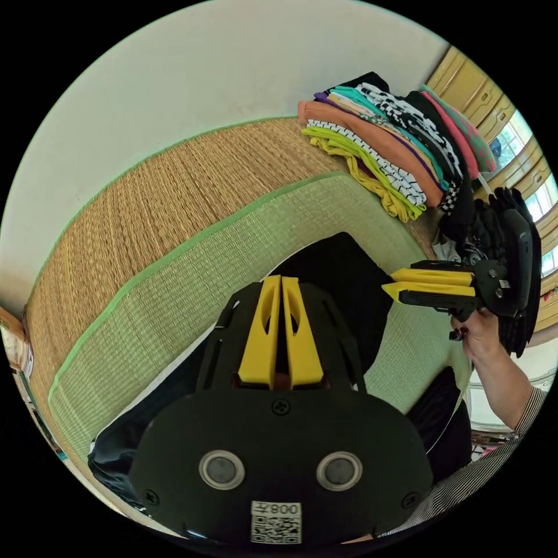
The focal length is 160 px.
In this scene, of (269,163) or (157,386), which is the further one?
(269,163)

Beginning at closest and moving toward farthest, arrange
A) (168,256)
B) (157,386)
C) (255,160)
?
(157,386) < (168,256) < (255,160)

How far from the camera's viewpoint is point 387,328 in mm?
252

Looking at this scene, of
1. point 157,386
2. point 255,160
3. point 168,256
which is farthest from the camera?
point 255,160

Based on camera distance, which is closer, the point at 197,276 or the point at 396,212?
the point at 197,276

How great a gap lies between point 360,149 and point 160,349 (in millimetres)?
547

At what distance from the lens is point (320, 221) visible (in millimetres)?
276

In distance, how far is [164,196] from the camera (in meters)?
0.232

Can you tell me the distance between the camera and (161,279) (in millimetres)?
204

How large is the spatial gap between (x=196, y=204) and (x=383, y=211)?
39.7cm

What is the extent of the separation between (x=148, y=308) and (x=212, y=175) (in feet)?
0.866

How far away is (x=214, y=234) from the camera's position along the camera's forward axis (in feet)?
0.772

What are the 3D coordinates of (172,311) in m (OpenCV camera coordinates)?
(-0.156, 0.040, 0.198)

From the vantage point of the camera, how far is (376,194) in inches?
13.02

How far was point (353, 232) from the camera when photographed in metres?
0.285

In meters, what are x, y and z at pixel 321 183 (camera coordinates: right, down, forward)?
(0.079, -0.209, 0.302)

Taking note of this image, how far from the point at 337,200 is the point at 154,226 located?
0.347 meters

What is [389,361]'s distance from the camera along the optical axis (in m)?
0.237

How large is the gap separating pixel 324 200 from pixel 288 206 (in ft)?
0.255

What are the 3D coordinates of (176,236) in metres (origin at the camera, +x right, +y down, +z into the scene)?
(-0.170, -0.076, 0.224)

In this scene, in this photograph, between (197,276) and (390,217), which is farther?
(390,217)

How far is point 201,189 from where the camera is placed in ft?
0.818

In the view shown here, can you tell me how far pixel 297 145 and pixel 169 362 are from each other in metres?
0.520
